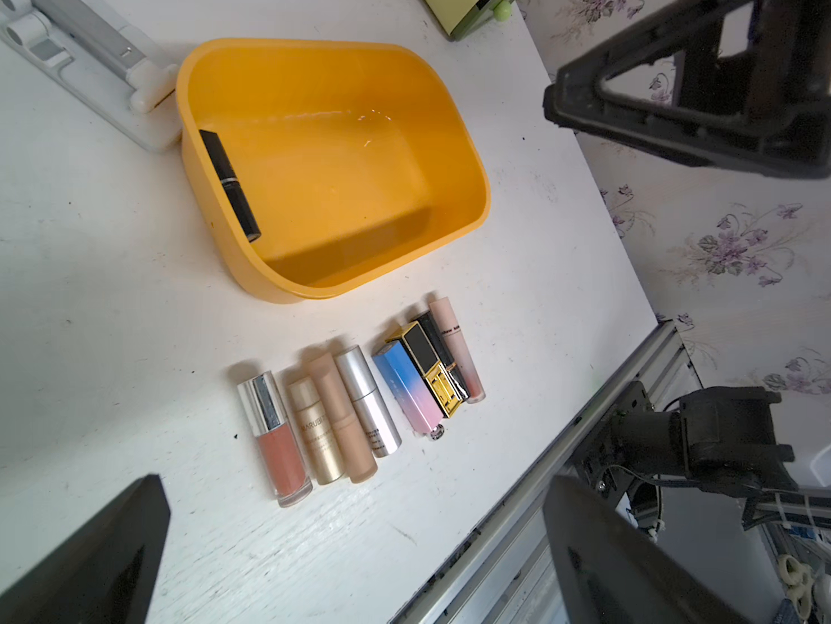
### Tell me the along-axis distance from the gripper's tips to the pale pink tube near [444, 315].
About 229 mm.

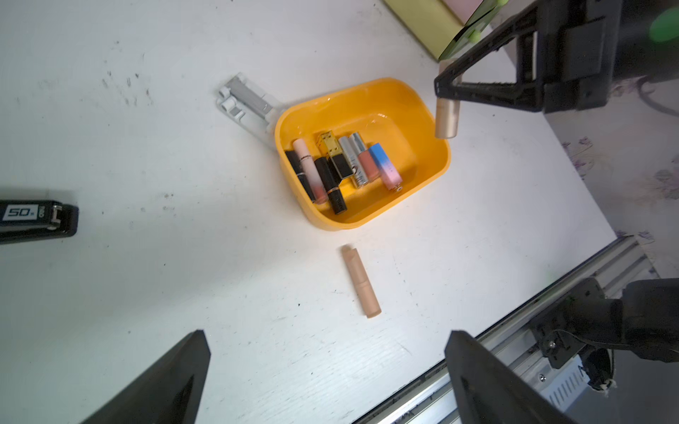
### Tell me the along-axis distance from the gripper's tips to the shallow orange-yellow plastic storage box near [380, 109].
About 369 mm.

